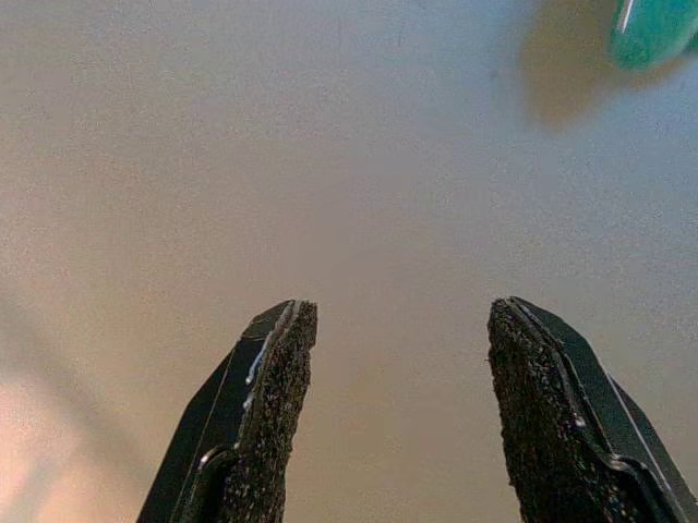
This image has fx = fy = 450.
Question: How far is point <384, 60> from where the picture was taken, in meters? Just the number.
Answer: 0.211

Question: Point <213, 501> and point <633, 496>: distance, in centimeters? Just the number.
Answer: 5.9

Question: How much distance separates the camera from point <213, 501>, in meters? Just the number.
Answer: 0.063

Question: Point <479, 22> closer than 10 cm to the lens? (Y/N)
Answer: N

